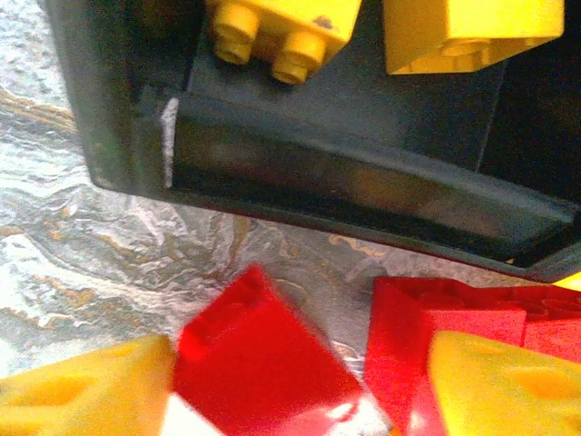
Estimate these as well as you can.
dist the tilted red brick at (254,372) to the spot at pixel (184,301) - 3.7 cm
measured depth of the spot at pixel (301,78) - 9.6 cm
the black bin at (345,182) ↔ the spot at pixel (279,84) distance - 4.7 cm
the spot at pixel (279,84) z-depth - 10.5 cm
foreground pick, the spot at pixel (184,301) vs the tilted red brick at (254,372) - the tilted red brick at (254,372)
which nearer the black bin at (345,182) vs the spot at pixel (65,300) - the black bin at (345,182)
